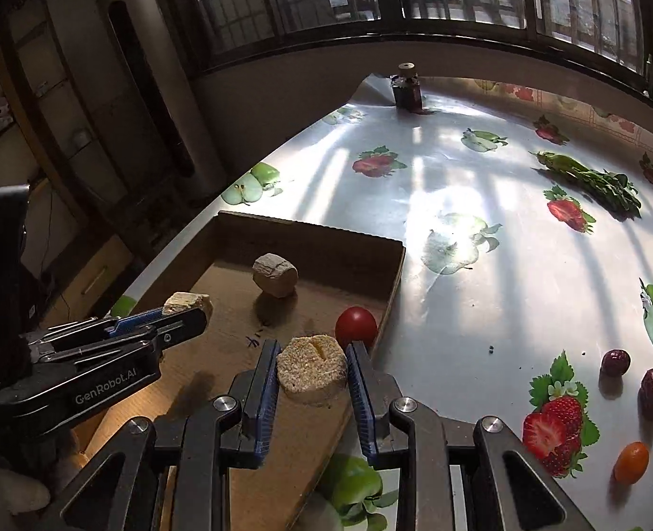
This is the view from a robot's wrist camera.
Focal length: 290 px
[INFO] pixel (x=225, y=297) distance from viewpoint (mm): 258
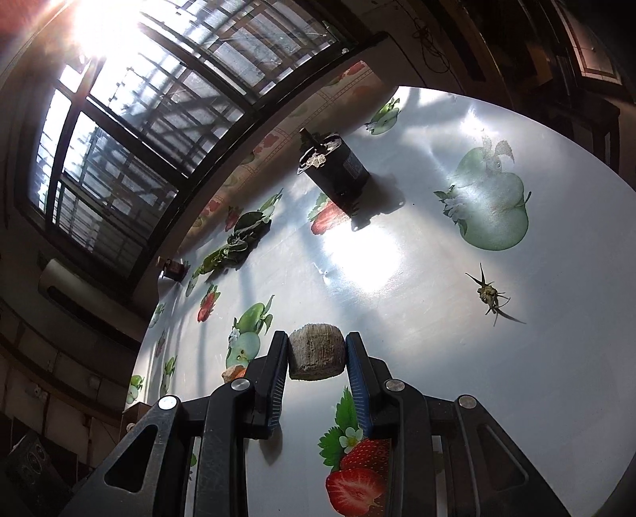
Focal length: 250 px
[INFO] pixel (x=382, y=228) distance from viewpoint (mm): 201
